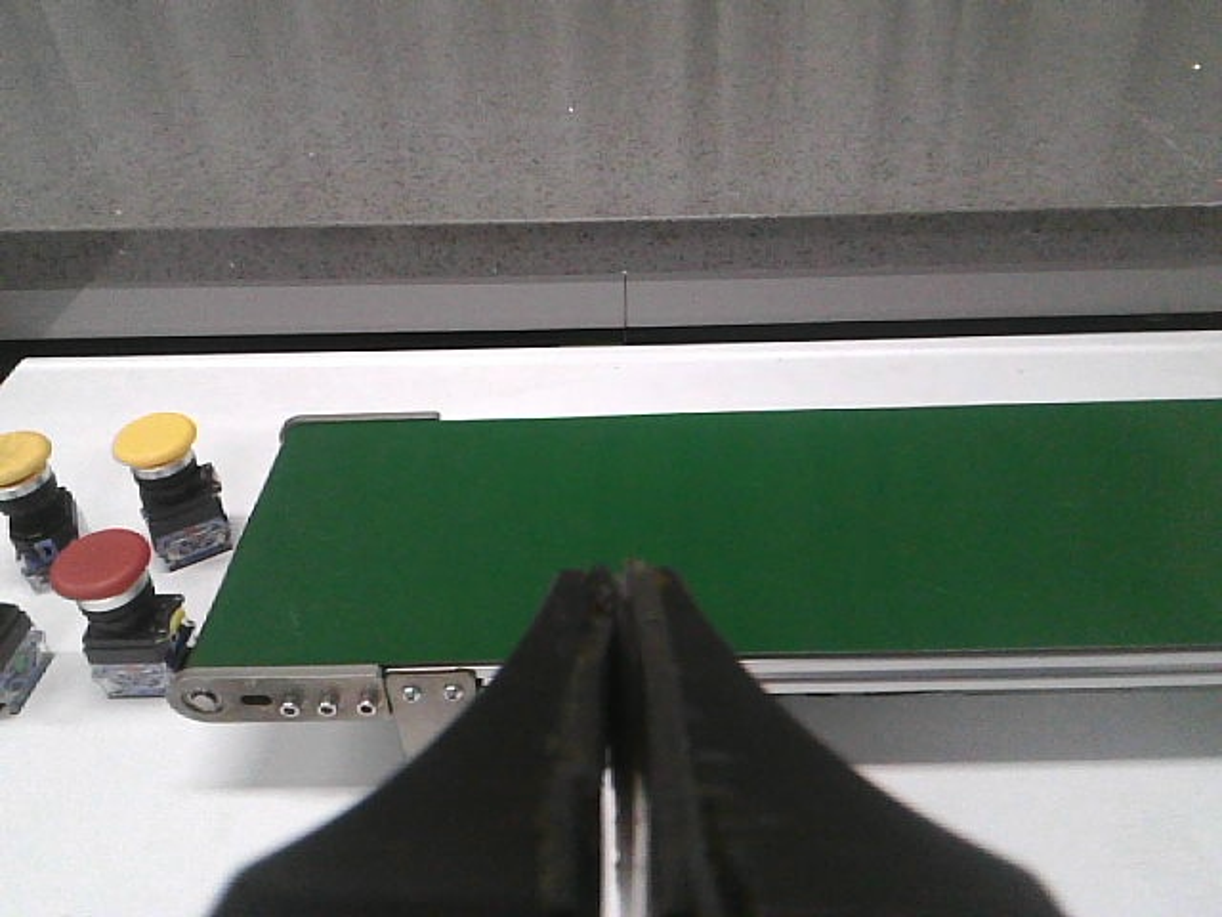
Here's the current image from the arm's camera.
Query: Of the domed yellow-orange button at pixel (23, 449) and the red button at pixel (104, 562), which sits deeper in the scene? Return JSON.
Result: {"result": "domed yellow-orange button"}
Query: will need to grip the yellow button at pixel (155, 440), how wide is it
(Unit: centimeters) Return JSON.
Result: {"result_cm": 3.6}
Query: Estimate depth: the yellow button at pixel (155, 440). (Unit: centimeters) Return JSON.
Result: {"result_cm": 45.3}
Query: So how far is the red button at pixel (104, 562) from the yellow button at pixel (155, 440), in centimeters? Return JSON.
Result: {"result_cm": 8.2}
